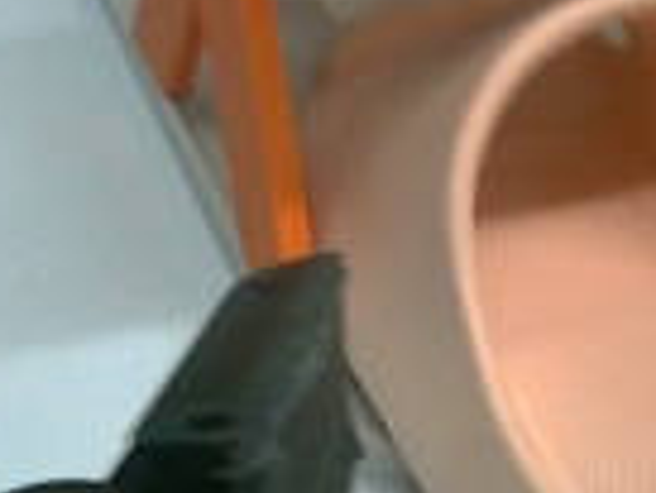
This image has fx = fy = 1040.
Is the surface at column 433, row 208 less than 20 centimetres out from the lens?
Yes
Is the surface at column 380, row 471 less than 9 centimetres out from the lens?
No
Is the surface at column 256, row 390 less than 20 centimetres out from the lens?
Yes
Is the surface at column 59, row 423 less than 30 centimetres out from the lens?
Yes
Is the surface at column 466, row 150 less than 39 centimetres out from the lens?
Yes
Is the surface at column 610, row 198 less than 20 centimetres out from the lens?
No
